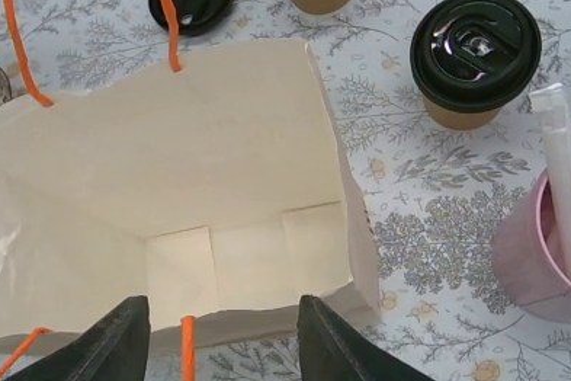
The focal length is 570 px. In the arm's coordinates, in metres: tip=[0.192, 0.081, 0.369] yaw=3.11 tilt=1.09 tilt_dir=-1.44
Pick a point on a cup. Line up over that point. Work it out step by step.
Cup: pixel (528, 272)
Spot straight below the gripper: (350, 339)
Error right in the picture ~ 0.124 m
Error up in the picture ~ 0.040 m
Picture right, in the arm's axes = (cos(yaw), sin(yaw)) = (cos(3.11), sin(3.11)) = (-1.000, 0.032)
Picture up, in the arm's axes = (-sin(yaw), cos(yaw)) = (-0.032, -1.000)
Move = error right * picture right + error up * picture up = 0.124 * (-1.000, 0.032) + 0.040 * (-0.032, -1.000) = (-0.125, -0.036) m
Goal = tip + move = (0.192, 0.081) + (-0.125, -0.036) = (0.067, 0.045) m
Distance to move = sqrt((-0.125)**2 + (-0.036)**2) = 0.130 m
Lined up before the move (within 0.02 m)? 0.130 >= 0.02, so no
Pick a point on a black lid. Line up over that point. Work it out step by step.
Black lid: pixel (477, 47)
Spot straight below the gripper: (350, 339)
Error right in the picture ~ 0.105 m
Error up in the picture ~ 0.198 m
Picture right, in the arm's axes = (cos(yaw), sin(yaw)) = (cos(3.11), sin(3.11)) = (-1.000, 0.032)
Picture up, in the arm's axes = (-sin(yaw), cos(yaw)) = (-0.032, -1.000)
Move = error right * picture right + error up * picture up = 0.105 * (-1.000, 0.032) + 0.198 * (-0.032, -1.000) = (-0.111, -0.195) m
Goal = tip + move = (0.192, 0.081) + (-0.111, -0.195) = (0.081, -0.114) m
Distance to move = sqrt((-0.111)**2 + (-0.195)**2) = 0.224 m
Lined up before the move (within 0.02 m)? 0.224 >= 0.02, so no
